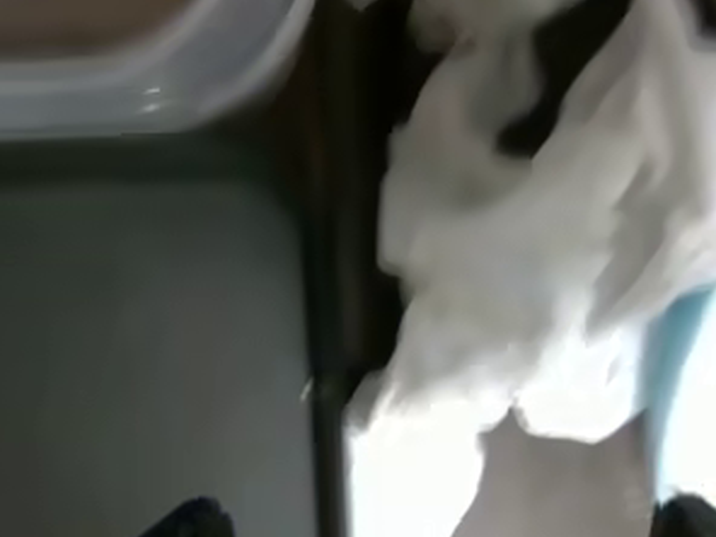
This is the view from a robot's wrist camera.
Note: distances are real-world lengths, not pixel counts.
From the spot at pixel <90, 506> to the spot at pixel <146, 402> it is 3 centimetres.
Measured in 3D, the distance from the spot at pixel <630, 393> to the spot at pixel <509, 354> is 3 centimetres.
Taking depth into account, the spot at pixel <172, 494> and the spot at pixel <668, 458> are 11 centimetres apart.
